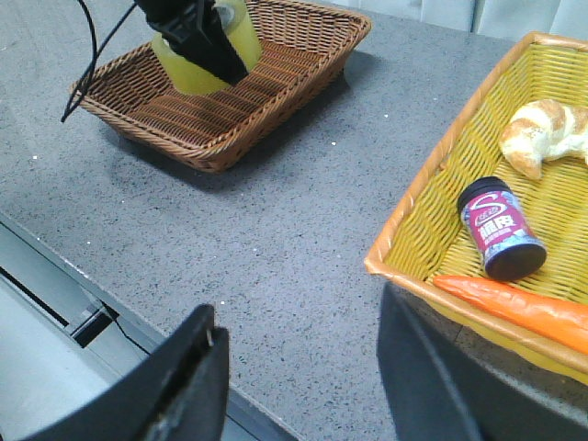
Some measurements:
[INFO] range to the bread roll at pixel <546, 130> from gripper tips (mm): 419
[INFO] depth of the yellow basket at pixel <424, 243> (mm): 378
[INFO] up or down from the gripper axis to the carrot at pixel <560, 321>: down
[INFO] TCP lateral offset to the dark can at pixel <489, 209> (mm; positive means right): 158
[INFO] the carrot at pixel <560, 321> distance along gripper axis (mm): 170
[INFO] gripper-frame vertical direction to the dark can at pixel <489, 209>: down
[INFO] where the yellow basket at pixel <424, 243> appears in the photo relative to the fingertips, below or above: above
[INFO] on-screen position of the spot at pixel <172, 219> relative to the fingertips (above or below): above
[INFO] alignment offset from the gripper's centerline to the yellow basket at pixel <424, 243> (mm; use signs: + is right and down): [106, 88]
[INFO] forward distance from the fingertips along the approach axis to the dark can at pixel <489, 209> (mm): 254
